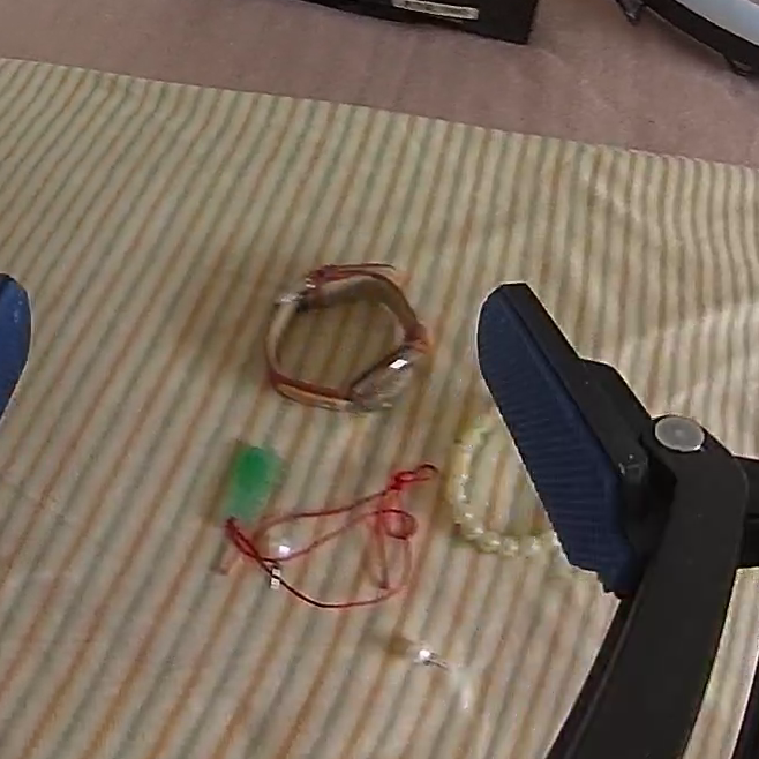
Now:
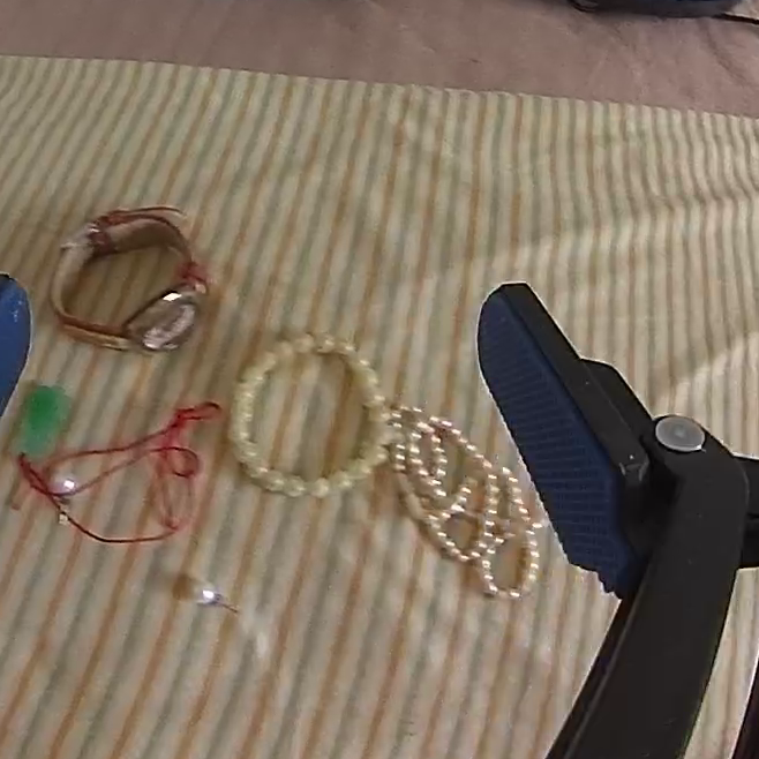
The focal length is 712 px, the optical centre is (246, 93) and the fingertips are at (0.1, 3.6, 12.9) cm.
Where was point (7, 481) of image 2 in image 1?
[212, 545]
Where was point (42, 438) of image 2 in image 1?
[251, 500]
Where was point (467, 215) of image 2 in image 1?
[658, 279]
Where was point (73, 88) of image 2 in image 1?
[262, 125]
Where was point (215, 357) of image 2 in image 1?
[430, 417]
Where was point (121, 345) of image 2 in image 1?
[339, 406]
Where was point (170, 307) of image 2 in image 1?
[396, 370]
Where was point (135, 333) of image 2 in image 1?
[359, 396]
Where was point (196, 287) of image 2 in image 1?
[421, 350]
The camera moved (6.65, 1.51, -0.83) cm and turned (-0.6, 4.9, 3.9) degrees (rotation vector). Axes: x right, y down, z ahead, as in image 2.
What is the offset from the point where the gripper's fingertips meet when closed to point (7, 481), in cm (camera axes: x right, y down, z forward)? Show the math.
In image 1: (212, 545)
Lens distortion: too large to triangulate
Estimated depth ≈ 21.7 cm
Right of the camera ≈ -8.6 cm
Down from the camera ≈ 13.9 cm
From the fingertips = (right, down, depth) - fingertips = (-8.6, 13.9, 21.7) - (0.1, 3.6, 12.9) = (-8.7, 10.3, 8.8) cm
If I closed now, would that point be between the fingertips? no
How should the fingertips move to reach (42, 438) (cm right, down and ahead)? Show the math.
In image 1: (251, 500)
Lens distortion: too large to triangulate
Estimated depth ≈ 22.8 cm
Right of the camera ≈ -7.4 cm
Down from the camera ≈ 12.5 cm
From the fingertips = (right, down, depth) - fingertips = (-7.4, 12.5, 22.8) - (0.1, 3.6, 12.9) = (-7.5, 8.9, 9.9) cm
If I closed now, would that point be between the fingertips? no
